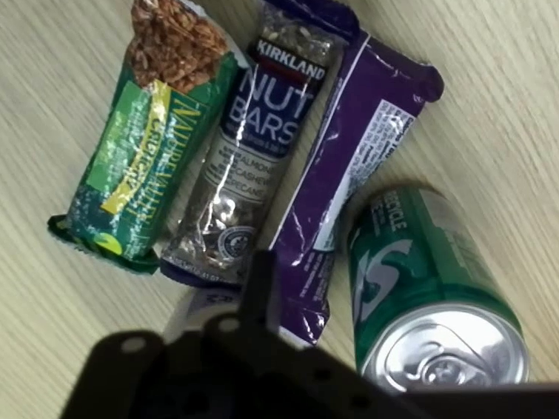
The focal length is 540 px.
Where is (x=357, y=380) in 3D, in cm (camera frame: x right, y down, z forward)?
(1.3, 2.9, 9.1)

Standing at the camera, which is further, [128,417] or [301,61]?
[301,61]

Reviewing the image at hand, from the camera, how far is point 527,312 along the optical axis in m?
0.27

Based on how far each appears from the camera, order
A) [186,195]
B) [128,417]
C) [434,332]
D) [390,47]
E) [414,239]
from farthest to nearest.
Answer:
1. [186,195]
2. [390,47]
3. [414,239]
4. [434,332]
5. [128,417]

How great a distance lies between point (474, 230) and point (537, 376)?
0.10 meters

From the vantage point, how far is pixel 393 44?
231 millimetres

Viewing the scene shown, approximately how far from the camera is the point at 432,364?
0.556 feet

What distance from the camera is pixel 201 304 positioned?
0.26 meters

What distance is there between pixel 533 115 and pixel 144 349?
201mm

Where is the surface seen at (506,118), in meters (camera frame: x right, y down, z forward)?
(0.102, -0.041, 0.237)

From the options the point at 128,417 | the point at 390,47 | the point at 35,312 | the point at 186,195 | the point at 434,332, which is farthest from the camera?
the point at 35,312

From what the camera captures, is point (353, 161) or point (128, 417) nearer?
point (128, 417)

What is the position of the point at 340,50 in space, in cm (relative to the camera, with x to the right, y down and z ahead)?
(2.5, -6.6, 22.4)

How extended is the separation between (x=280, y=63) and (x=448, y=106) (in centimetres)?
7.8

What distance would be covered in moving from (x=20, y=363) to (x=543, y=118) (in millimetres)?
306

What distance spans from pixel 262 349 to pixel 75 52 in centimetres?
19.3

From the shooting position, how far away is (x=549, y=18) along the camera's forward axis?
0.22 m

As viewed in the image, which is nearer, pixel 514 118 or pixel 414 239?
pixel 414 239

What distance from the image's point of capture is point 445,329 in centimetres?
16.5

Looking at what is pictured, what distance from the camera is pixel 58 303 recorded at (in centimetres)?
30.2

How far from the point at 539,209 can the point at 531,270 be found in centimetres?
3.3

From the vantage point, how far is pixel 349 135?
225mm

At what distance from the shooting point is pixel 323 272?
24.9 centimetres
